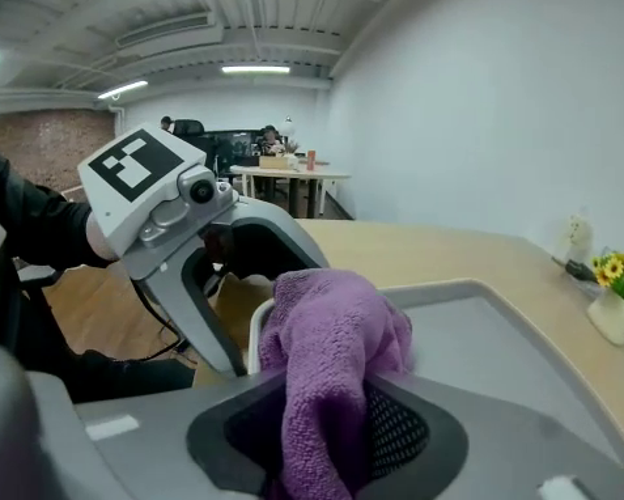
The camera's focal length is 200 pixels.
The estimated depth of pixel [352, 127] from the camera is 2.5 m.
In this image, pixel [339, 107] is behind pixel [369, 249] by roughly 2.7 m.
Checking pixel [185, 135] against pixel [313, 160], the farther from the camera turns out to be pixel [185, 135].
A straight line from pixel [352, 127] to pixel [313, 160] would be 1.6 m long.
